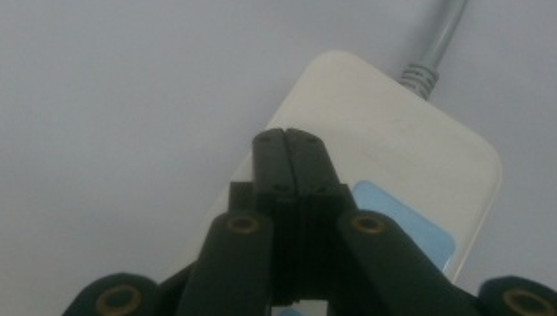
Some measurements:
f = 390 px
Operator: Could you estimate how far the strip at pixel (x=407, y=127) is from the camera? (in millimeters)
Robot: 121 mm.
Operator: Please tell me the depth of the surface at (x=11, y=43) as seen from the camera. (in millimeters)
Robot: 133 mm.
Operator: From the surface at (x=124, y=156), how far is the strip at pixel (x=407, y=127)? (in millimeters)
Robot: 96 mm.
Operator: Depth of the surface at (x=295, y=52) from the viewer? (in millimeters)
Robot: 151 mm.
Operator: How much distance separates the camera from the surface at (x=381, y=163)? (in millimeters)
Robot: 118 mm.
